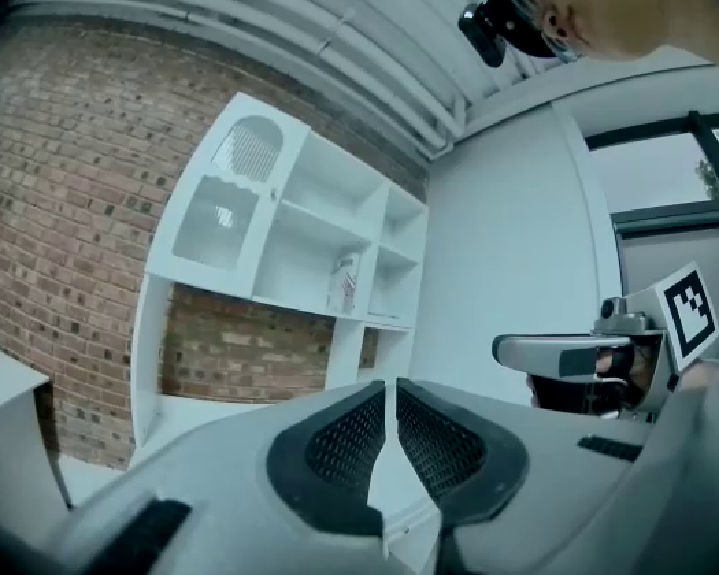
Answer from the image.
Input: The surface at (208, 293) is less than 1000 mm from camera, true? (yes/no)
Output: Yes
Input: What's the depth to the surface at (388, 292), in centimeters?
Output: 108.5 cm
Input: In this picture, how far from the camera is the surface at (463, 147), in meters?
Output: 1.258 m
